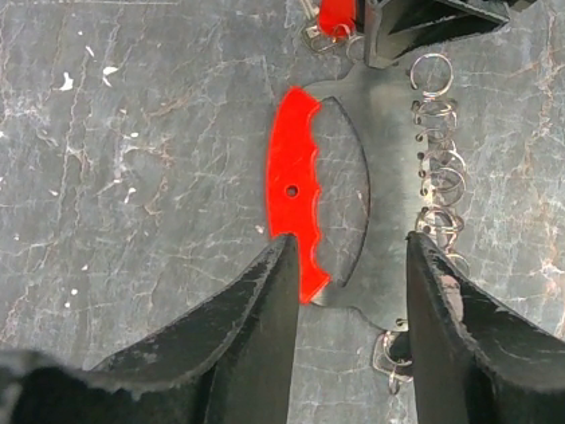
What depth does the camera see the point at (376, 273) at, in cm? 30.4
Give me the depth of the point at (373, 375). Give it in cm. 29.8
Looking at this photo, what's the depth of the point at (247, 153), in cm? 32.4
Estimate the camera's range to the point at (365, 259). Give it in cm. 30.6
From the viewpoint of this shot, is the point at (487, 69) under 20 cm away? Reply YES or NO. NO
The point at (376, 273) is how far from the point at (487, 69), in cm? 13.0
